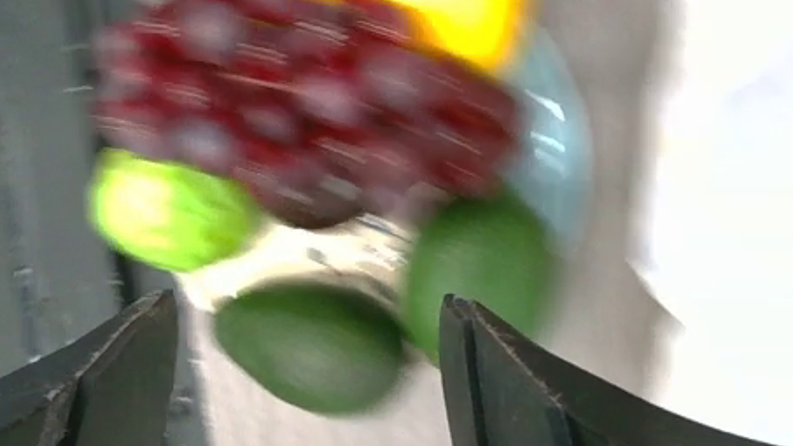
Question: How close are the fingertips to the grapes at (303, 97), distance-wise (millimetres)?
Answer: Around 95 mm

